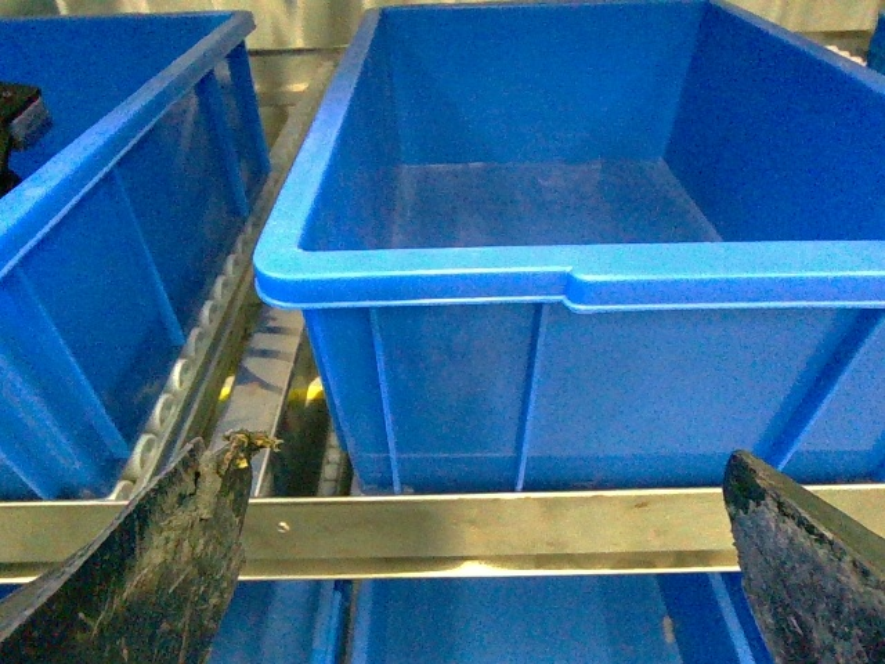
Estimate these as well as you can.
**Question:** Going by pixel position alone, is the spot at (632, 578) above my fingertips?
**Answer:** No.

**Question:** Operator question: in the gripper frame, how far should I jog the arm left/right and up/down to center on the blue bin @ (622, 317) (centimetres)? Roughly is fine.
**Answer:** 6 centimetres to the right / 3 centimetres down.

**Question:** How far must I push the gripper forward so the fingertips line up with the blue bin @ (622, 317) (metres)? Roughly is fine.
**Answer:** About 0.11 metres.

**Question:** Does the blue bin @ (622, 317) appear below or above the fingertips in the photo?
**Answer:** Above.

